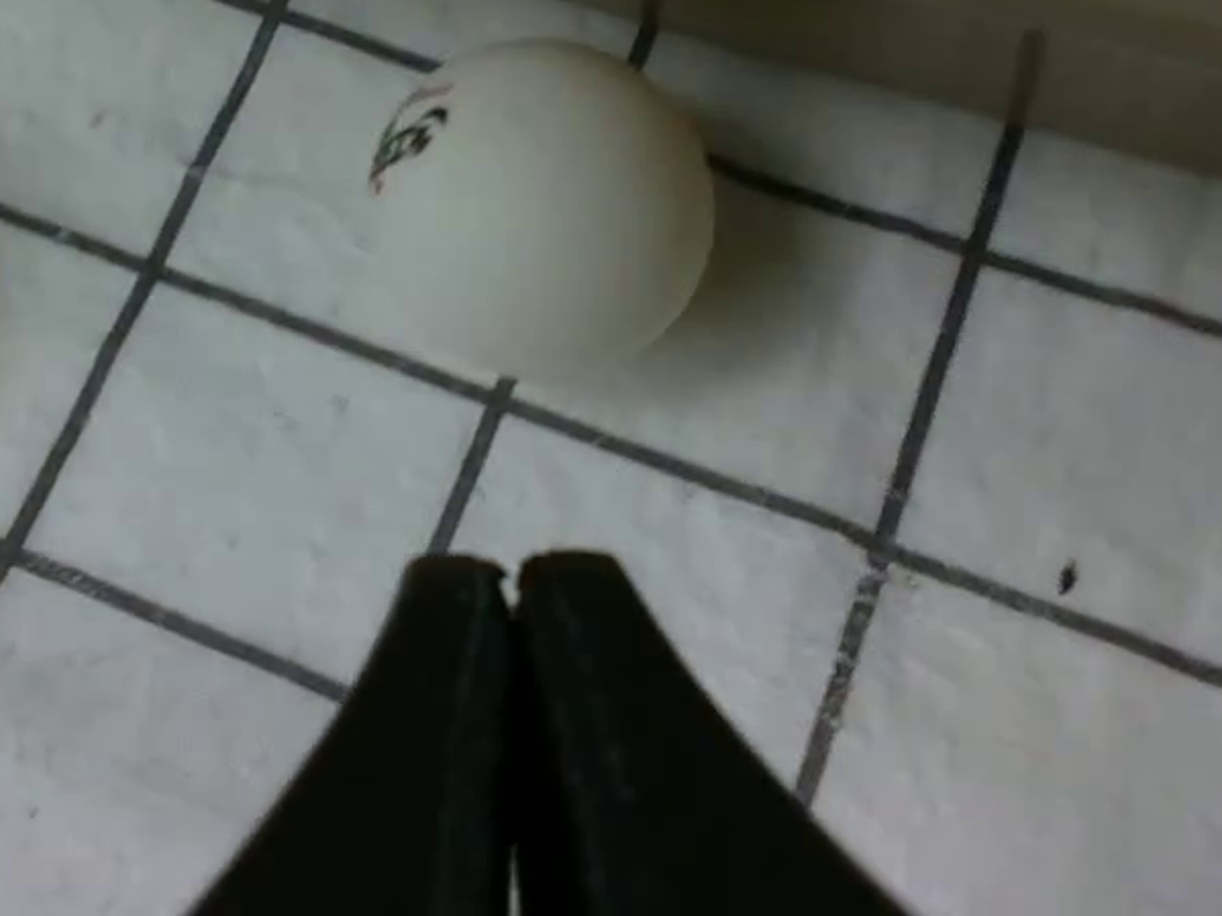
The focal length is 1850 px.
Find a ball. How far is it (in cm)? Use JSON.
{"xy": [535, 174], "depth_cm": 20.0}
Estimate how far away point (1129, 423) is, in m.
0.219
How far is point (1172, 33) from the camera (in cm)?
14.5
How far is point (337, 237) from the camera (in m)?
0.237
